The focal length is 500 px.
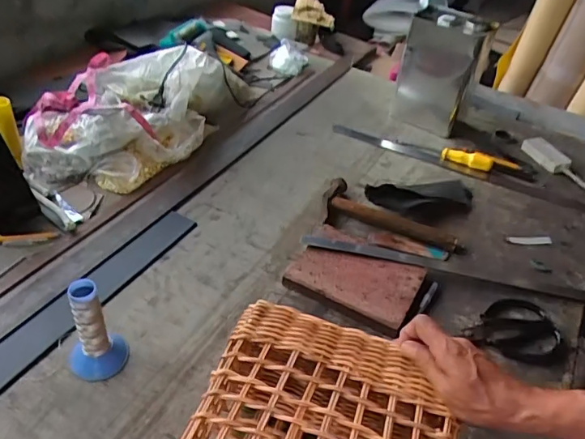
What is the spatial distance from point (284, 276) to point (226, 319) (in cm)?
10.9

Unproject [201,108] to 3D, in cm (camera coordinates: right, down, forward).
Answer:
(-19.0, -23.3, 104.3)

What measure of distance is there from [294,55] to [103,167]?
2.016 ft

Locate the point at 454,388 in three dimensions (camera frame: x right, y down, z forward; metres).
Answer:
(0.150, 0.156, 0.462)

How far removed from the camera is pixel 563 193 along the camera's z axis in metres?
1.027

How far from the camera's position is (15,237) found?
77.3 cm

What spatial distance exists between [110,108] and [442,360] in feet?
2.388

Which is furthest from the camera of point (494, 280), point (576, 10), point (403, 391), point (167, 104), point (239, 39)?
point (576, 10)

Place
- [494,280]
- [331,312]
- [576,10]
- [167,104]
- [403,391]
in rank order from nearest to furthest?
[403,391] < [331,312] < [494,280] < [167,104] < [576,10]

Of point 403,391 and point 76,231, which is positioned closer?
point 403,391

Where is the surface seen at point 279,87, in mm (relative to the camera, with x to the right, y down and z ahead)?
(-31, -323, 1225)

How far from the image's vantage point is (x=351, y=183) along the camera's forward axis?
37.97 inches

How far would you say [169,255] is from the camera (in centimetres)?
78.2

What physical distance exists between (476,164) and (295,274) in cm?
52.1

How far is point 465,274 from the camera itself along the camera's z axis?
0.790m

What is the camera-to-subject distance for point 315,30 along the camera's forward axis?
151.2cm

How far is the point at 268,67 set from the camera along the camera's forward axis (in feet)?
4.269

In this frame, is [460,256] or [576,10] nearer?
[460,256]

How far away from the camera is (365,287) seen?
0.743 m

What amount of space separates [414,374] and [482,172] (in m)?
0.647

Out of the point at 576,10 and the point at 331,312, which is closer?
the point at 331,312

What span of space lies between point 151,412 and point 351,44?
48.20 inches

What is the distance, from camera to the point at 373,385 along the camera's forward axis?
0.491 m
